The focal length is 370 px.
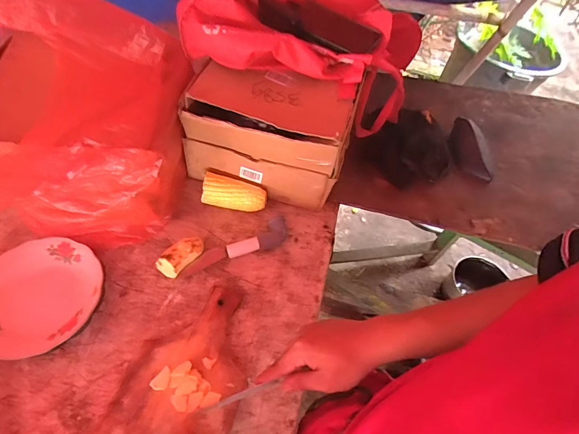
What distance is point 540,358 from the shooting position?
0.219 m

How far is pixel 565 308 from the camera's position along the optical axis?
240 millimetres

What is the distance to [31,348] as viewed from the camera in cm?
46.8

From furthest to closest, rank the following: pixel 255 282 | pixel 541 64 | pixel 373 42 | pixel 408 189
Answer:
1. pixel 541 64
2. pixel 408 189
3. pixel 373 42
4. pixel 255 282

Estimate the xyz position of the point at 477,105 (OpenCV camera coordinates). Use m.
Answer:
(0.446, -0.265, 0.912)

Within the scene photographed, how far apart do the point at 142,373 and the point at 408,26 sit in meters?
0.746

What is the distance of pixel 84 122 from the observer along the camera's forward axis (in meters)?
0.468

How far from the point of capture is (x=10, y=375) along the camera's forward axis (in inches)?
18.81

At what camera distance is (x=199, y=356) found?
505 millimetres

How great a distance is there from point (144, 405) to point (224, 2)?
58.0 centimetres

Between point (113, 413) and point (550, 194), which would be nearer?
point (113, 413)

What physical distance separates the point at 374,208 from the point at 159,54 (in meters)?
0.461

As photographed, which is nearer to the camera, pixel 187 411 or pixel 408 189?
pixel 187 411

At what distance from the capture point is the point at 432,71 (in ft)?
7.713

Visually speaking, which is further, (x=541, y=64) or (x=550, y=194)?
(x=541, y=64)

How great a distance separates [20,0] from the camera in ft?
1.429

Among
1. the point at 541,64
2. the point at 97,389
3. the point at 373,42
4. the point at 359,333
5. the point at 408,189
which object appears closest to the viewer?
the point at 359,333

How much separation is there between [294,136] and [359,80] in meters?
0.170

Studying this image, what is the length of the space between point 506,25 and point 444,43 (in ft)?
4.380

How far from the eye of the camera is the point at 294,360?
44.8 centimetres

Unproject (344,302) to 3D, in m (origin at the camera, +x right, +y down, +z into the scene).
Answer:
(0.203, 0.325, 1.410)

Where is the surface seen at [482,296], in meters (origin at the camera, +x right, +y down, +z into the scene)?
(0.215, 0.089, 0.429)

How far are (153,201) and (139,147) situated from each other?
0.099 metres
